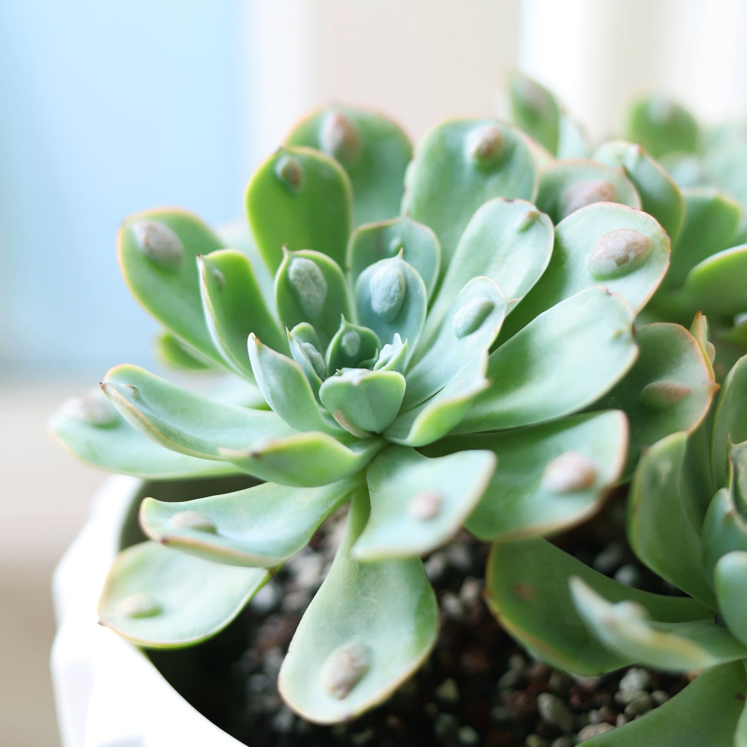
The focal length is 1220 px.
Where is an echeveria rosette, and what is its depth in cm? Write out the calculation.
Pixel: (380, 382)
Opposite edges: (102, 597), (636, 189)
Size in pixels = √((636 − 102)² + (597 − 189)²) = 672 px
Physical size ≈ 10.9 cm
Distance from the camera = focal length × physical size ÷ size in pixels = 1220 × 10.9 ÷ 672 = 19.8 cm
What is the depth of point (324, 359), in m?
0.212
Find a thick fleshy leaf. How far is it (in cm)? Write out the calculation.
Pixel: (359, 632)
Opposite edges: (316, 721), (397, 560)
Size in pixels = √((397 − 316)² + (721 − 560)²) = 180 px
Physical size ≈ 2.7 cm
Distance from the camera = focal length × physical size ÷ size in pixels = 1220 × 2.7 ÷ 180 = 18.3 cm
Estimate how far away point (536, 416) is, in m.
0.182
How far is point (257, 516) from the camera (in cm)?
19.7
